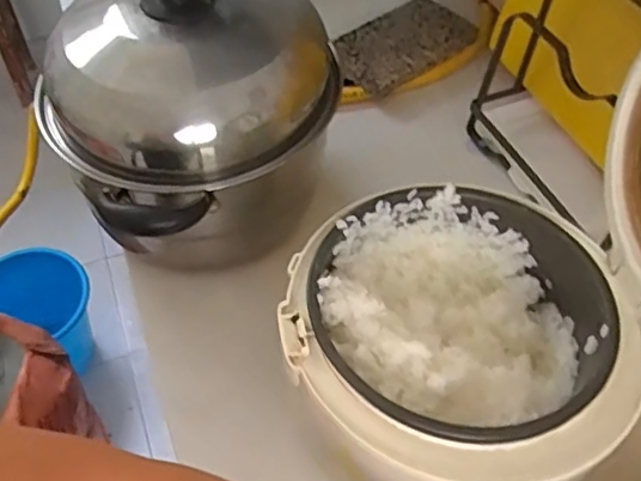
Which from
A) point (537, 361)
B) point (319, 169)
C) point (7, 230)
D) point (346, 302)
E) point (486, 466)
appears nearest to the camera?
point (486, 466)

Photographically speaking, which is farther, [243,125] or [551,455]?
[243,125]

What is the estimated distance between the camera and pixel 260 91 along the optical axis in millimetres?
570

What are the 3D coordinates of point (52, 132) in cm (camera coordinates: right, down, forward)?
(-25.4, -10.3, 61.1)

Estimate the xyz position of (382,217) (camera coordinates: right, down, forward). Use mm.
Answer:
(47, -18, 542)

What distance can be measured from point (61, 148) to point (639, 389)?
0.503 meters

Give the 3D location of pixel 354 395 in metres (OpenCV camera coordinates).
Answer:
(0.021, 0.102, 0.448)

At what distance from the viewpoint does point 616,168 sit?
51.7 cm

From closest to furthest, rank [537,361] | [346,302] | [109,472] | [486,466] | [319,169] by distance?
[109,472]
[486,466]
[346,302]
[537,361]
[319,169]

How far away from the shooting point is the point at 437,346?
1.670 ft

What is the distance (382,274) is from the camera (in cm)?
54.7

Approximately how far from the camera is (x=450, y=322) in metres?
0.546

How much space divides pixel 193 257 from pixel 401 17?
0.505 meters

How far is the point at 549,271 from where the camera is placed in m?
0.555

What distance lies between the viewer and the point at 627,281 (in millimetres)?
510

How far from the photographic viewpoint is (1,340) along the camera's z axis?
99.1 cm

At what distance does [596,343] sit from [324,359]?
184 mm

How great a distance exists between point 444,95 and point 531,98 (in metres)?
0.139

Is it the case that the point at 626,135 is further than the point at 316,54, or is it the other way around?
the point at 316,54

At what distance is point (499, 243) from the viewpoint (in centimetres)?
56.5

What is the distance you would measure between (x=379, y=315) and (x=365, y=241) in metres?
0.084

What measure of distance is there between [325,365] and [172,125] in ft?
0.778

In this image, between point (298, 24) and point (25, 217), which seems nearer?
point (298, 24)
